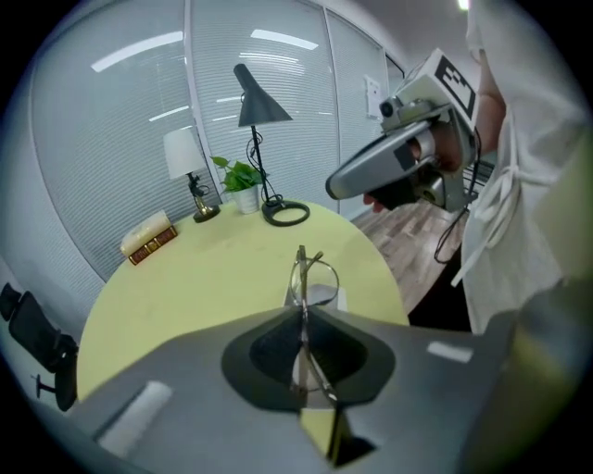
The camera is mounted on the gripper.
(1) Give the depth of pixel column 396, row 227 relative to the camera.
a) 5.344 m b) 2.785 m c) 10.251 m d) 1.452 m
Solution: d
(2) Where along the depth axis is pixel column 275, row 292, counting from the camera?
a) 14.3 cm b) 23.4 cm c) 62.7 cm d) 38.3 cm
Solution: b
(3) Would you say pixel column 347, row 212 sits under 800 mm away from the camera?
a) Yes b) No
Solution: b
